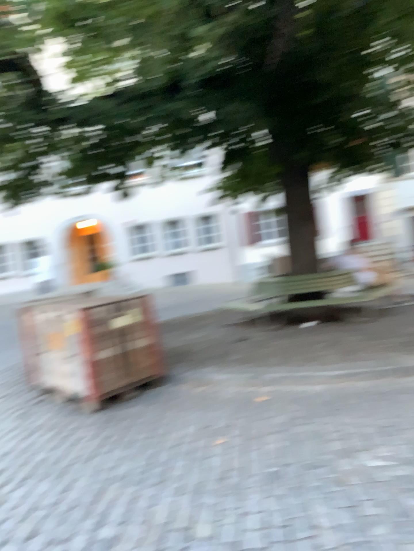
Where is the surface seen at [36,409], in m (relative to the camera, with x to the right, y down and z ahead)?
(-1.60, 1.32, 4.39)

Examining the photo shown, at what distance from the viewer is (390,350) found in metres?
4.62

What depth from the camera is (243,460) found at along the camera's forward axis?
2.86 meters

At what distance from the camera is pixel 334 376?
163 inches

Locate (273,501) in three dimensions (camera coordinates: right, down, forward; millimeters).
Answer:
(346, 1185, 2365)

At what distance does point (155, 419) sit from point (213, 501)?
138 cm

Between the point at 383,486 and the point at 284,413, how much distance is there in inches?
46.0

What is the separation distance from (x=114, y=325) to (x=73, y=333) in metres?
0.37

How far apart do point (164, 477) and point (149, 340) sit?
178 cm

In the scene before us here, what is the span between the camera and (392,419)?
3164 millimetres

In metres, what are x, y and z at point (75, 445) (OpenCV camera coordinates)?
(-0.96, 1.30, 3.43)

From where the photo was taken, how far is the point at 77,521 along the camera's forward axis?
94.3 inches

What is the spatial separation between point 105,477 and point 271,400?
1.52m

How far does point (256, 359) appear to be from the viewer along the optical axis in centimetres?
495

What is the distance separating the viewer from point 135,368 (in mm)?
4363

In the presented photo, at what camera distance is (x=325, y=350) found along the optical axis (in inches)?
194

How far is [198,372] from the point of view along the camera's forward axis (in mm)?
4797
